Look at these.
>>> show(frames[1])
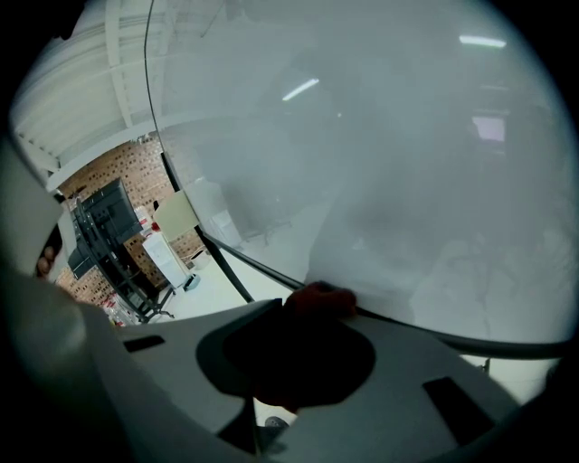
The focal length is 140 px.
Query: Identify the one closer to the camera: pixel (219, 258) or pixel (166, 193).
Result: pixel (219, 258)
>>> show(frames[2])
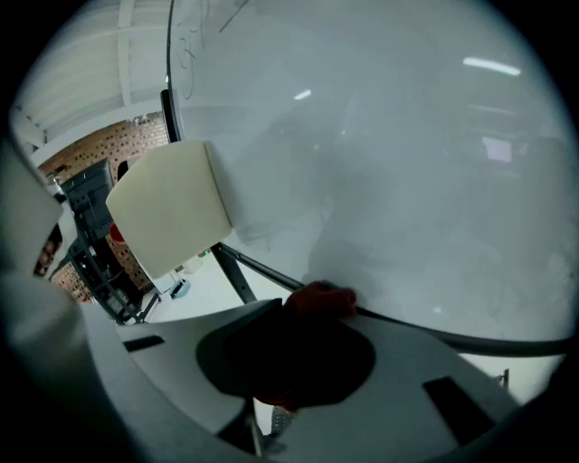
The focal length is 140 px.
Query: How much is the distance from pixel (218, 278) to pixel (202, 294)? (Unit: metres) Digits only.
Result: 0.28
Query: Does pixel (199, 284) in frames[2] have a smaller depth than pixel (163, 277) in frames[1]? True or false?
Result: true
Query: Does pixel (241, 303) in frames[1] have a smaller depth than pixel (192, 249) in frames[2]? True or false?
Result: false
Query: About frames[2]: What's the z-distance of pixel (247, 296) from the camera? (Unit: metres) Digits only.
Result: 0.31
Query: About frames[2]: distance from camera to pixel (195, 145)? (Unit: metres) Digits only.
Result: 0.10
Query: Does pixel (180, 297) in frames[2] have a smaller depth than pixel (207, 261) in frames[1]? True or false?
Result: true
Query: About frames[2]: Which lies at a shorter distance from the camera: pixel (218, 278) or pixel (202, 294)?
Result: pixel (202, 294)
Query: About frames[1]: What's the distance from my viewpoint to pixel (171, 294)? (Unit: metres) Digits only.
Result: 1.53
